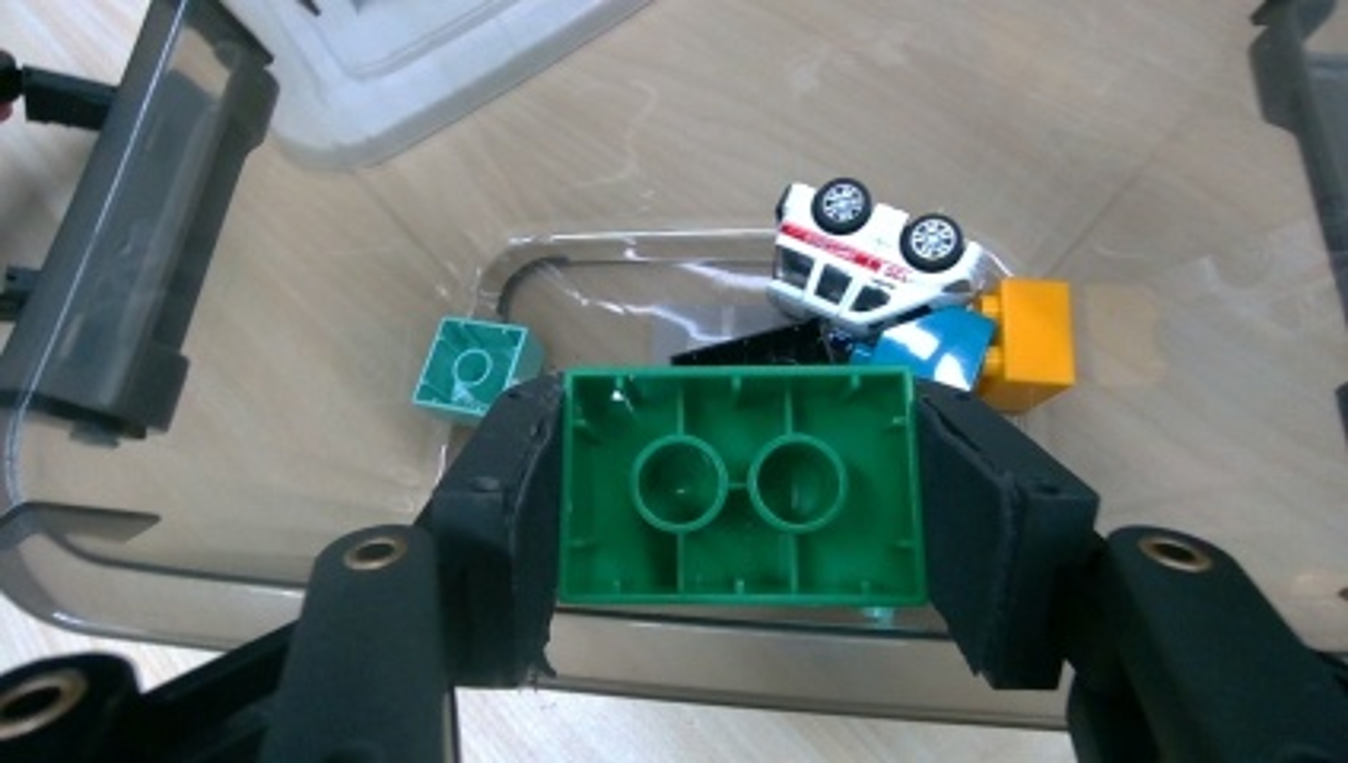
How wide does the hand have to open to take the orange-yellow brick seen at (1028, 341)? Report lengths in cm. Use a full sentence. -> Measured across, the orange-yellow brick seen at (1028, 341) comes to 2.1 cm.
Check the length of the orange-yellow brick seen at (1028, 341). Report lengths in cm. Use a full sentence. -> The longest measurement of the orange-yellow brick seen at (1028, 341) is around 4.0 cm.
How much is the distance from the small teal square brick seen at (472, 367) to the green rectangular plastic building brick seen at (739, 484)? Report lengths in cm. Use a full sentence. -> Measured point to point, the small teal square brick seen at (472, 367) and the green rectangular plastic building brick seen at (739, 484) are 15.9 cm apart.
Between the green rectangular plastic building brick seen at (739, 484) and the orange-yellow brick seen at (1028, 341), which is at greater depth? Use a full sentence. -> Of the green rectangular plastic building brick seen at (739, 484) and the orange-yellow brick seen at (1028, 341), the camera is farther from the orange-yellow brick.
